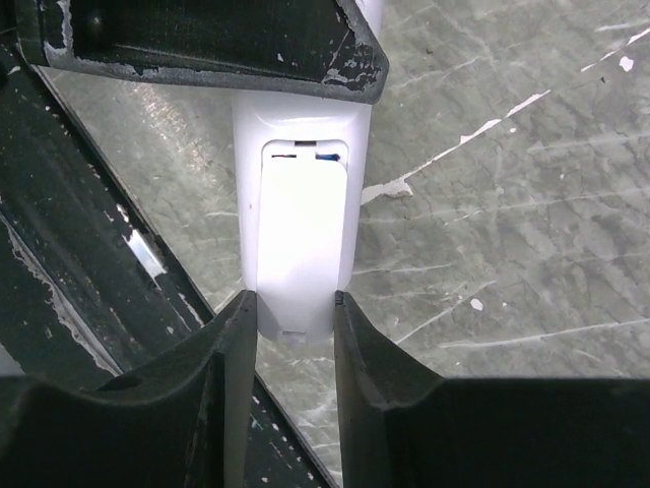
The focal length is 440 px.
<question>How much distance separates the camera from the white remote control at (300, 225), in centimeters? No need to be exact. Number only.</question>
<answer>14</answer>
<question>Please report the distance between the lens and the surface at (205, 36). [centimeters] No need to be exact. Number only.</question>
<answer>10</answer>
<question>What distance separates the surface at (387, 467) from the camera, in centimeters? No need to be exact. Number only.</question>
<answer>5</answer>
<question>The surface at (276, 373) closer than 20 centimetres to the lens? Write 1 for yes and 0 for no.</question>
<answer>0</answer>
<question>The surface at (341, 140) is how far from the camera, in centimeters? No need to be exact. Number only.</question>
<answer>13</answer>
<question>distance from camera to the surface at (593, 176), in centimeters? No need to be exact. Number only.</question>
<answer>23</answer>
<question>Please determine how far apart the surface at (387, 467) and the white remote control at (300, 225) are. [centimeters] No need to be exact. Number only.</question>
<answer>9</answer>
